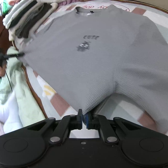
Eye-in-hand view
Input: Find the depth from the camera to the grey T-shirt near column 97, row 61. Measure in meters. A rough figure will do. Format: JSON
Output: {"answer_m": 0.18}
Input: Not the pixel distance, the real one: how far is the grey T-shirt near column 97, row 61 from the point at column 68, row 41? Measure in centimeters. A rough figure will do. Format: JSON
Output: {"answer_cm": 14}
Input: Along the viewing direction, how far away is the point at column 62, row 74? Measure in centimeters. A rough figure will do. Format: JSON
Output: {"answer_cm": 21}
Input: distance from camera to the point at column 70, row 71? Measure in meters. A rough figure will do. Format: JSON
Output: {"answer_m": 0.21}
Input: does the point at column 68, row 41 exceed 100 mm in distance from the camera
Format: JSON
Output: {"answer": true}
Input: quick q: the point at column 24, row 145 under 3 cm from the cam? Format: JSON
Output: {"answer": false}
